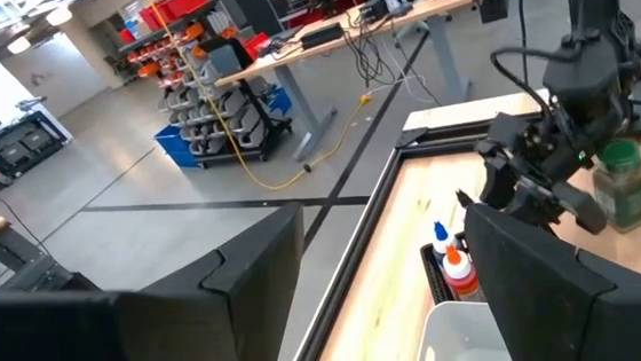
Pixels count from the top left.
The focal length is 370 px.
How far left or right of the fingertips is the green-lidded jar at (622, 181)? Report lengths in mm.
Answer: Approximately 286mm to the right.
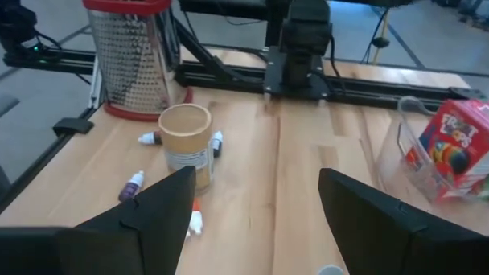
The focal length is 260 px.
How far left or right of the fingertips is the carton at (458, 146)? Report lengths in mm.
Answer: Approximately 251mm to the right.
